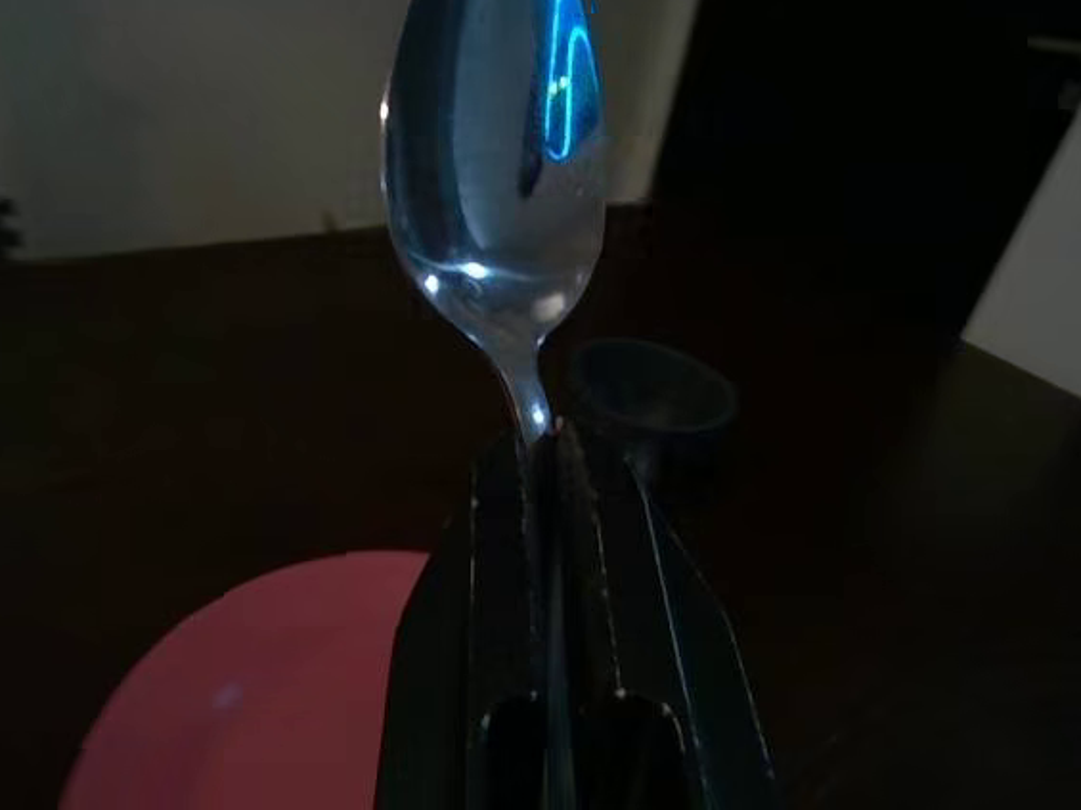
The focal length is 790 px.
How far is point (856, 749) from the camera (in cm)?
31.3
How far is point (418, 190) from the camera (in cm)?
11.7
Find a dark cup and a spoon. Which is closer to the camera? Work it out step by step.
Dark cup: at (645, 397), depth ≈ 46.2 cm
Spoon: at (492, 119), depth ≈ 11.5 cm
Depths: 11.5 < 46.2
Closer: spoon
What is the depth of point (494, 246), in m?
0.118
